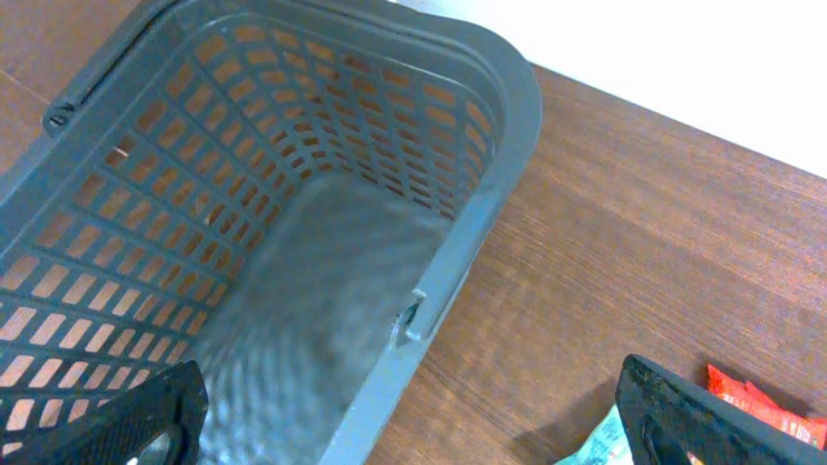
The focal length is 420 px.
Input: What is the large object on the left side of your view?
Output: It is a blue-grey plastic basket with slotted sides.
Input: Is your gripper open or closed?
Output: It is open.
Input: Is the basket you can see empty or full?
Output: The basket looks empty.
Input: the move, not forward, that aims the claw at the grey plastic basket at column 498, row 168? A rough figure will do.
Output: 4 cm right and 1 cm up.
